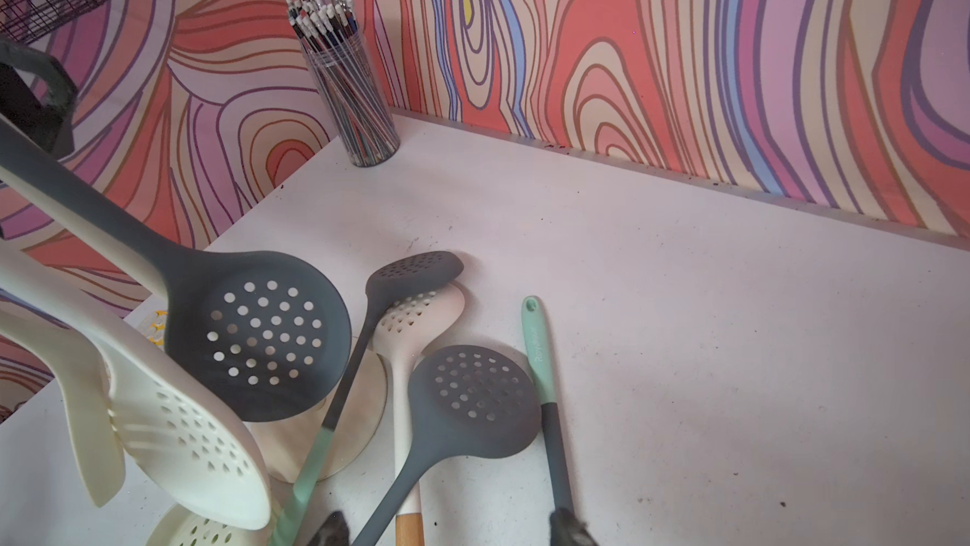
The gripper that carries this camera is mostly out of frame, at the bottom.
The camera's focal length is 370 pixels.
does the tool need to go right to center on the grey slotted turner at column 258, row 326 No
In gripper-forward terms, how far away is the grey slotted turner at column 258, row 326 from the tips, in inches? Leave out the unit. 5.8
